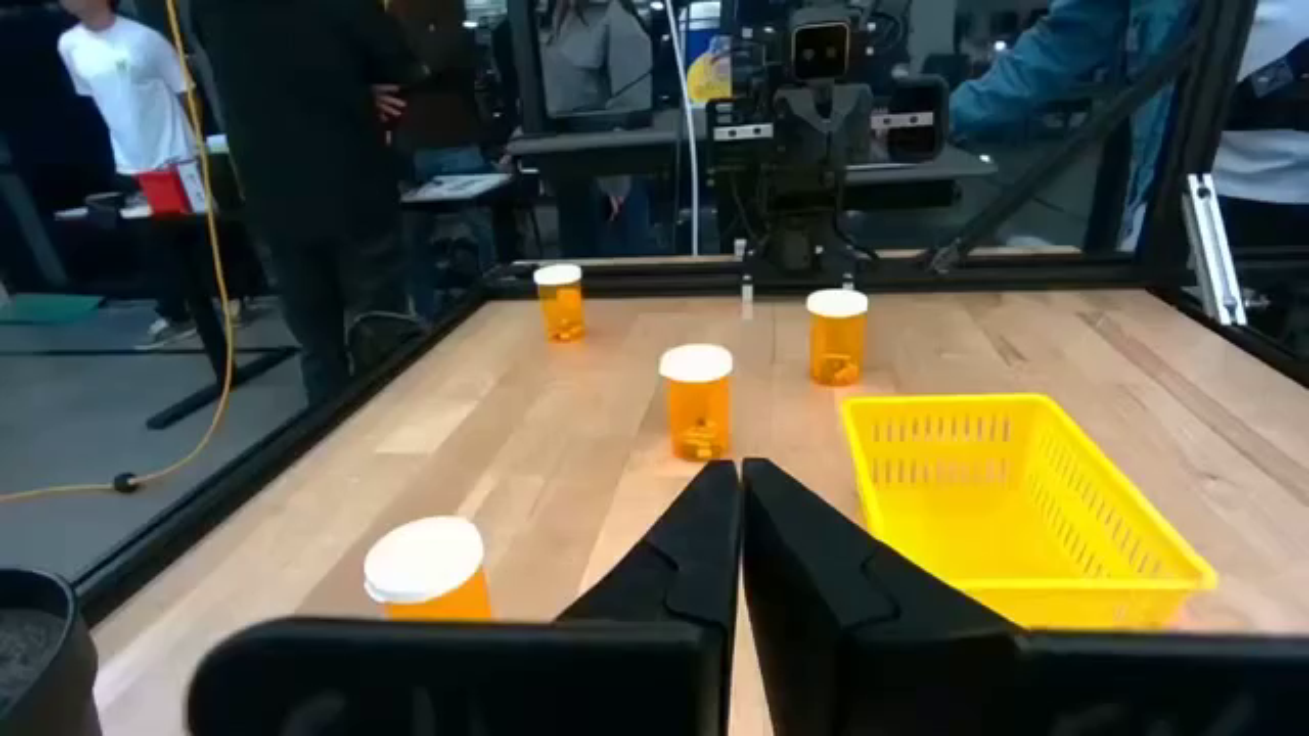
Question: What depth would a depth sensor at the camera report for the basket @ x=997, y=497?
(A) 2970 mm
(B) 1468 mm
(C) 359 mm
(D) 726 mm
Answer: C

Question: check: width of the white cap @ x=424, y=559 < 20 mm?
(A) No
(B) Yes
Answer: A

Question: How far is the white cap @ x=424, y=559 from me, looking through this camera?
(A) 252 mm
(B) 431 mm
Answer: A

